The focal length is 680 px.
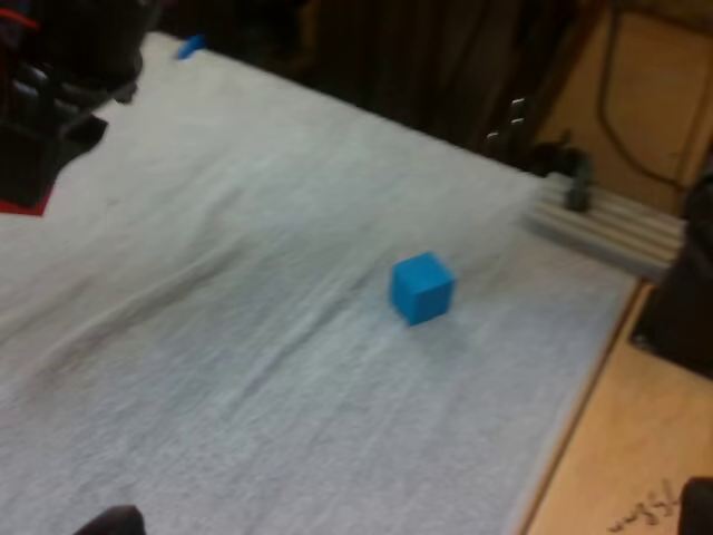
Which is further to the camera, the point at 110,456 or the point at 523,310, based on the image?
the point at 523,310

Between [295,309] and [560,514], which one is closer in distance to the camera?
[560,514]

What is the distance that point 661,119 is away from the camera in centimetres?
145.6

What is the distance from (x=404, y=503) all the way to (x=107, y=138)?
53.5cm

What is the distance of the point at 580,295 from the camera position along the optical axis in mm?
634

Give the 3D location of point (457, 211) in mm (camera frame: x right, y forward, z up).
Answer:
(91, 714, 72)

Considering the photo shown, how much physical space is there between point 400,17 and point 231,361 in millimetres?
1117

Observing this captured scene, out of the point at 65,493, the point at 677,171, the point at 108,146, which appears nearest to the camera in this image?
the point at 65,493

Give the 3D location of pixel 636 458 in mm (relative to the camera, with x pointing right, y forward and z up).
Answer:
(199, 512, -134)

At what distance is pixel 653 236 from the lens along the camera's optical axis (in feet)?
2.214

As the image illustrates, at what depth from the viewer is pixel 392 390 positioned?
0.545m

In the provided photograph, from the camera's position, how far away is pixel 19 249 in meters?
0.636

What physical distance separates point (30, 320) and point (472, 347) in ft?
1.226

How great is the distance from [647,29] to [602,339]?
100.8cm

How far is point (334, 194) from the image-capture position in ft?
2.373

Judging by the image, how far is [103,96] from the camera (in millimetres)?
384

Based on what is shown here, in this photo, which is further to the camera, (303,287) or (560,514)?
(303,287)

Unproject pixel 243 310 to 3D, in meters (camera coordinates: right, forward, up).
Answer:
(-0.112, 0.596, -0.027)

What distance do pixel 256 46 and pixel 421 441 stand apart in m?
1.339

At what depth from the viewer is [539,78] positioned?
1.477 meters

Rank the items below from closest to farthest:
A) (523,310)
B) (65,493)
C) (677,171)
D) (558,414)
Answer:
(65,493) → (558,414) → (523,310) → (677,171)

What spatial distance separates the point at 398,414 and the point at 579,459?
0.457 feet

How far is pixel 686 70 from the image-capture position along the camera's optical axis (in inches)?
53.99
